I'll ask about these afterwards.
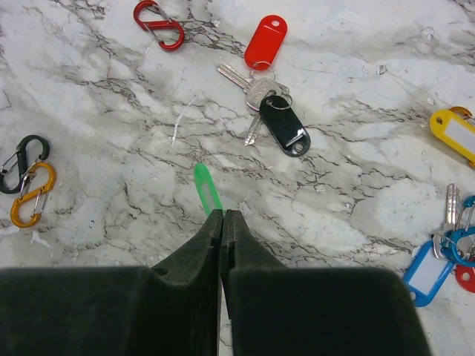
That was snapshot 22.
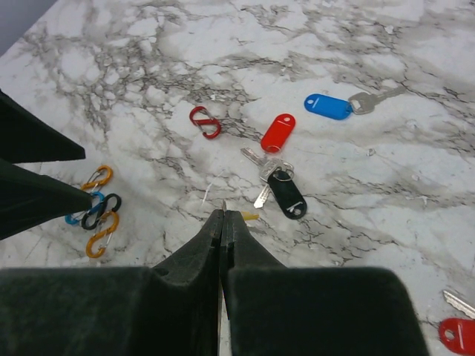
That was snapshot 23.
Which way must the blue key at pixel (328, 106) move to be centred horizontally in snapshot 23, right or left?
Left
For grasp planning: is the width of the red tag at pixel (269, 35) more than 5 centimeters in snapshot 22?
No
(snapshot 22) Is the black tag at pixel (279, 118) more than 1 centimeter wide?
Yes
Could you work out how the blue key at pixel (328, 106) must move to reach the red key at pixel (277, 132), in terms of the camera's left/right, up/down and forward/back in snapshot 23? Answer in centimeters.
Left 5.0 centimeters, then down 2.6 centimeters, then forward 0.3 centimeters
